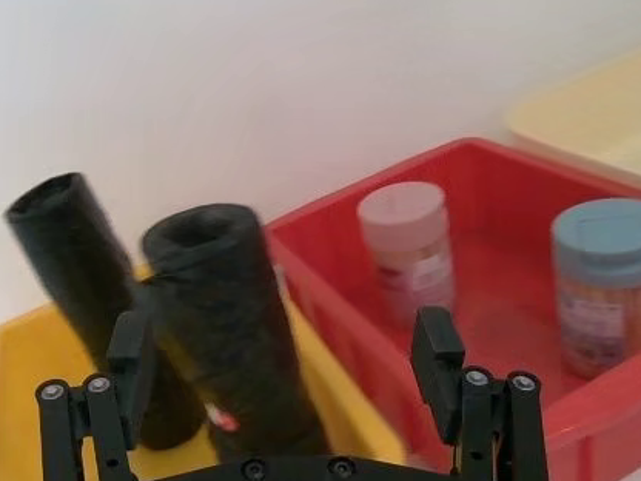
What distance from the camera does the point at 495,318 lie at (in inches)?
15.36

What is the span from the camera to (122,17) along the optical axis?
0.392 meters

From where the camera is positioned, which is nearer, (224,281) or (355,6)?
(224,281)

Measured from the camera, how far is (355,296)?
17.43 inches

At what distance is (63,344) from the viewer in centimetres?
39.1

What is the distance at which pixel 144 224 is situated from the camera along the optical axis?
1.462ft

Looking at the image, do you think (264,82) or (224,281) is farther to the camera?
(264,82)

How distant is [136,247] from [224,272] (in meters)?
0.275

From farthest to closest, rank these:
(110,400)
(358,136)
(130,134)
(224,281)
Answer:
(358,136) → (130,134) → (224,281) → (110,400)

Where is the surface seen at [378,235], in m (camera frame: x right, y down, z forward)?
(0.033, -0.003, 0.365)

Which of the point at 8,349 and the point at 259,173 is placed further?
the point at 259,173

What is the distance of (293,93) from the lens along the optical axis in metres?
0.463

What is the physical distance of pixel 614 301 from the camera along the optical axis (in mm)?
296

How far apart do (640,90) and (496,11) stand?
139mm

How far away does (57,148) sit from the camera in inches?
15.80

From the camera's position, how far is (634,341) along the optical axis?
0.307 m

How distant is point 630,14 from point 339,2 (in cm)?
27.1

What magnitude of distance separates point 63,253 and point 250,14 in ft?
0.764

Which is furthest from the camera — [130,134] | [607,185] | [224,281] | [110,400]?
[130,134]

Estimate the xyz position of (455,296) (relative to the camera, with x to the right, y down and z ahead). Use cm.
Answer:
(9.0, 3.8, 41.8)

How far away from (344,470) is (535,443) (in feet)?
0.168

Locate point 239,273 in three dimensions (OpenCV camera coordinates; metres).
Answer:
(-0.027, 0.011, 0.199)
